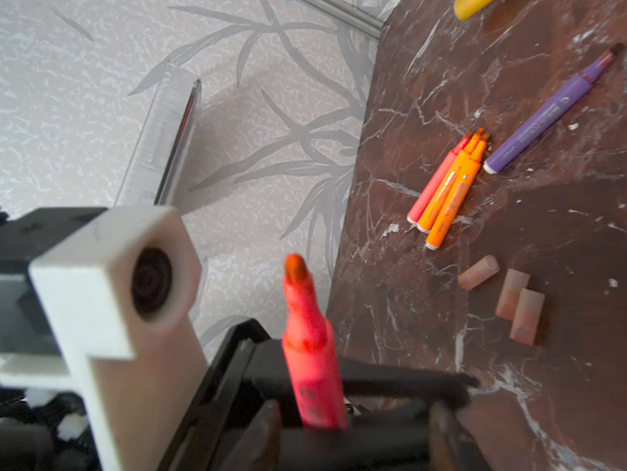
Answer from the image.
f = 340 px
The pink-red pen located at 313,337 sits 2.3 cm from the gripper's fingertips.
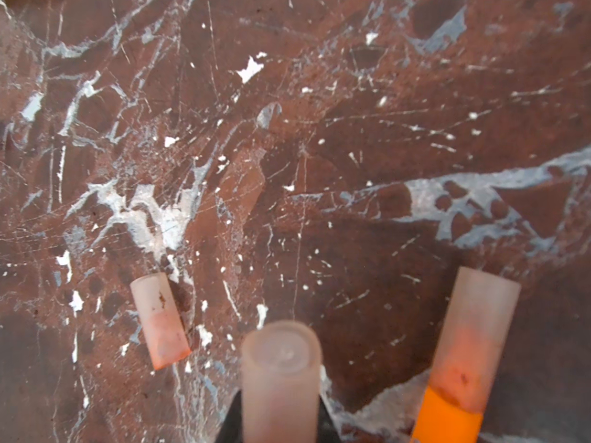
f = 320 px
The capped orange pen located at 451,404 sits 5.1 cm from the gripper's fingertips.
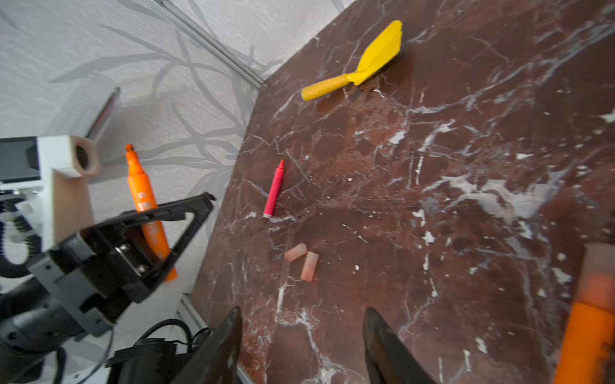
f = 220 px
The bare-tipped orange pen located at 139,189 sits 17.1 cm from the gripper's fingertips.
